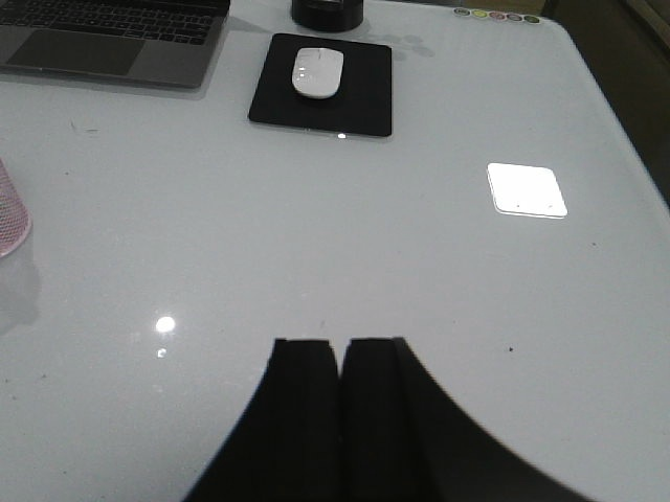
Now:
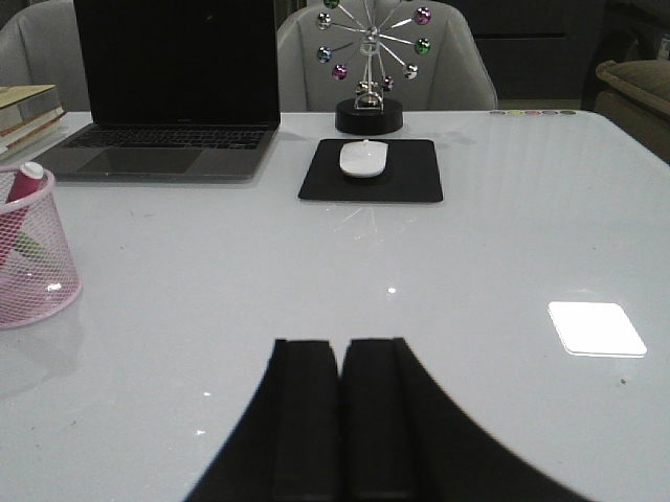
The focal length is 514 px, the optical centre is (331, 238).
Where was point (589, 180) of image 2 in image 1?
[533, 117]
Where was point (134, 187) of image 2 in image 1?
[72, 89]
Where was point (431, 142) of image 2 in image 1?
[389, 50]
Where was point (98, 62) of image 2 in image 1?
out of view
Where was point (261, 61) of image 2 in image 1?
out of view
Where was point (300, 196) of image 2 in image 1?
[251, 117]
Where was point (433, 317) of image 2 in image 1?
[369, 274]
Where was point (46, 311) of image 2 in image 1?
[0, 251]
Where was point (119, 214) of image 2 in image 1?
[60, 127]
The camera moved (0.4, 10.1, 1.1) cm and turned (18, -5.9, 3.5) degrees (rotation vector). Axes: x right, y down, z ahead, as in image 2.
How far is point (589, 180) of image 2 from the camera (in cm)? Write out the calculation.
In image 1: (533, 117)
Lens distortion: small
With the camera's turn undone = (533, 117) rotated by (-18, 5.9, -3.5) degrees = (587, 265)
Parallax in y = 265 - 180 = 85 px
Pixels from centre = 265 - 238 = 27 px
Depth = (focal length · move down - pixels from centre · move ahead) / parallax = (514 · 10.1 - 27 · 1.1) / 85 = (5191.4 - 29.7) / 85 = 5161.7 / 85 = 60.7 cm
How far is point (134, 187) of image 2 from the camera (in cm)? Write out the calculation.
In image 1: (72, 89)
Lens distortion: small
With the camera's turn undone = (72, 89) rotated by (-18, 5.9, -3.5) degrees = (140, 270)
Parallax in y = 270 - 187 = 83 px
Pixels from centre = 270 - 238 = 32 px
Depth = (focal length · move down - pixels from centre · move ahead) / parallax = (514 · 10.1 - 32 · 1.1) / 83 = (5191.4 - 35.2) / 83 = 5156.2 / 83 = 62.1 cm
